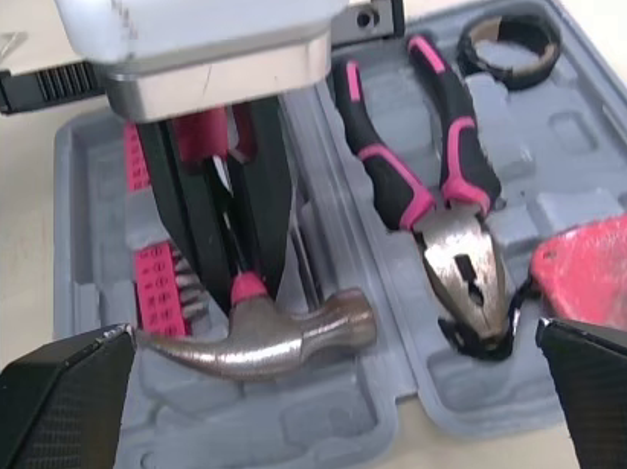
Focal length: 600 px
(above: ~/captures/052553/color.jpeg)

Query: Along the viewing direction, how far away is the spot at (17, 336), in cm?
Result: 24.7 cm
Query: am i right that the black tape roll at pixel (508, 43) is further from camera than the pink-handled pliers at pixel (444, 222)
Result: yep
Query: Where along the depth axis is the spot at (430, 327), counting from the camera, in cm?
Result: 21.3 cm
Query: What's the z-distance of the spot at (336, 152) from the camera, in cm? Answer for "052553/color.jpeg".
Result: 26.0 cm
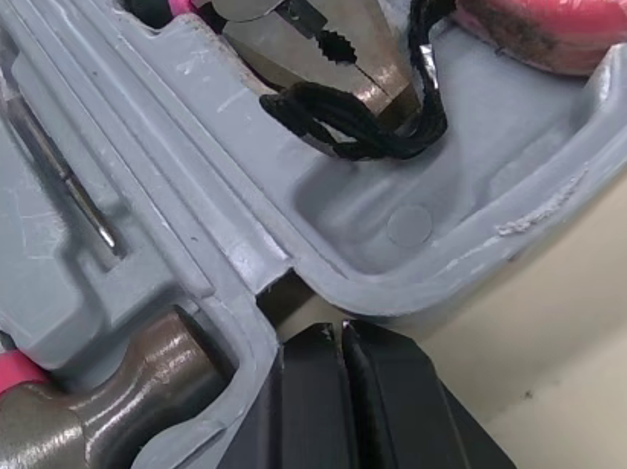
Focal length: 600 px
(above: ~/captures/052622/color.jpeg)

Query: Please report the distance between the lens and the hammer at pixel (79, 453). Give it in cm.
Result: 9.2 cm
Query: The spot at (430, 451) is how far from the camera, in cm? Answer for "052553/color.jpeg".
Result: 19.9 cm
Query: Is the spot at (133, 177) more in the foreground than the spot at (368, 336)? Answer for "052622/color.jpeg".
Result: nope
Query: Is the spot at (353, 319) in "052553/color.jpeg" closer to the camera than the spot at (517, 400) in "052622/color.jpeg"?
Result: nope
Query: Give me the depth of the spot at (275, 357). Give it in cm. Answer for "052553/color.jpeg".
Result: 17.9 cm
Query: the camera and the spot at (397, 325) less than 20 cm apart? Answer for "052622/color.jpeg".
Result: yep
